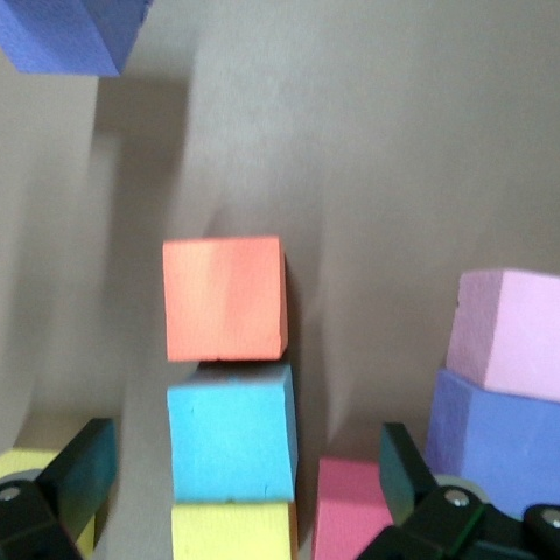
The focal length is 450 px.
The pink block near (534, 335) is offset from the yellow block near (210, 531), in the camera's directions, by 6.2 inches right, 3.9 inches up and 0.3 inches back.
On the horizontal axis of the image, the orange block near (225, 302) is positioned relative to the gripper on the left.
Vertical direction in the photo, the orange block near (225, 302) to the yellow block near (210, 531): down.
